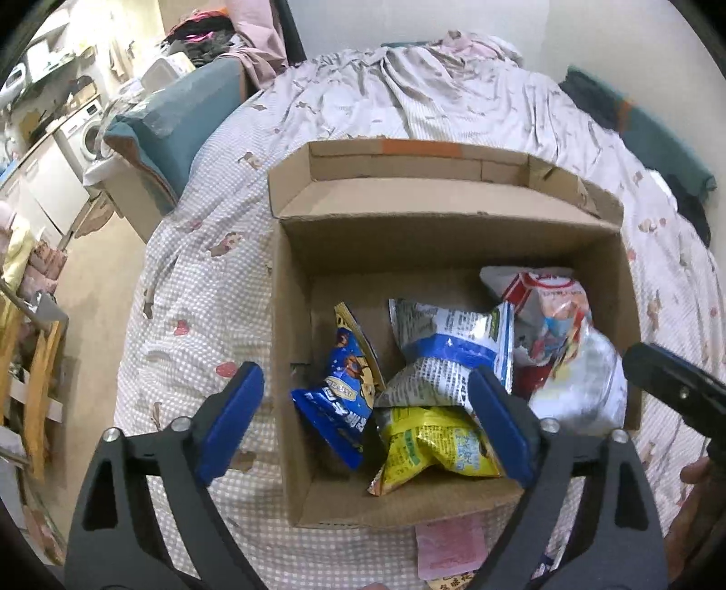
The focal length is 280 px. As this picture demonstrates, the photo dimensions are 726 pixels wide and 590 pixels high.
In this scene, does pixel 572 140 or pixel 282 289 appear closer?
pixel 282 289

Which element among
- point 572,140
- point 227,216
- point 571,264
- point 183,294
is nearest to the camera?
point 571,264

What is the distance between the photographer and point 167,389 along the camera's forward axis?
0.781 feet

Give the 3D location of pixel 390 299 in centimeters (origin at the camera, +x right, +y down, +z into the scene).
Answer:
(2.3, 0.7, 24.7)

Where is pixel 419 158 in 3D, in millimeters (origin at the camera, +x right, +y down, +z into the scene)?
(65, -158, 301)

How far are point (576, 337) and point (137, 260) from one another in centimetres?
154.7

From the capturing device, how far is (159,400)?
0.227 m

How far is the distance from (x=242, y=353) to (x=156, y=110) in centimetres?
36.4

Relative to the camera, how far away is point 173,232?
1.103 ft

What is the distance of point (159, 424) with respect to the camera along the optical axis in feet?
0.707

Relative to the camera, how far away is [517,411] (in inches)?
2.91

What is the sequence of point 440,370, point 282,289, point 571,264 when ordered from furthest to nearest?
point 571,264 → point 440,370 → point 282,289

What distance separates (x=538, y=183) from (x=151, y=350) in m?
0.532

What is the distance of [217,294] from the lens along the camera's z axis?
293 mm

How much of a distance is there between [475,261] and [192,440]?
0.765ft

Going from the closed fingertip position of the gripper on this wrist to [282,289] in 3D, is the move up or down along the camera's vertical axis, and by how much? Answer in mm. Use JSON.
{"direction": "up", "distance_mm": 36}

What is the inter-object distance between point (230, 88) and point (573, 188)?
0.703m

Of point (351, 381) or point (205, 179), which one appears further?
point (205, 179)

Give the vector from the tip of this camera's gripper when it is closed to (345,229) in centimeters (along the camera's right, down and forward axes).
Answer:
(-1.2, -7.2, 3.8)

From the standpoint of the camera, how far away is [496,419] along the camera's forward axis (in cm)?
7.9

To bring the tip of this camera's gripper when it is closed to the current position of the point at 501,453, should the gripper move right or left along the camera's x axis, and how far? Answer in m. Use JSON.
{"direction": "right", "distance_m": 0.044}

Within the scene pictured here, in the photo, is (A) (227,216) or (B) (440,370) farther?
(A) (227,216)

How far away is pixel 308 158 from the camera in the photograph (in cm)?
28.6

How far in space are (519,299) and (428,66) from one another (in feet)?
3.196

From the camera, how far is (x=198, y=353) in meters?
0.248

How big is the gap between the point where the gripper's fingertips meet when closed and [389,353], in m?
0.109

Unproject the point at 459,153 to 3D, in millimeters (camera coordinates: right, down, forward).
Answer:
(116, -168, 299)
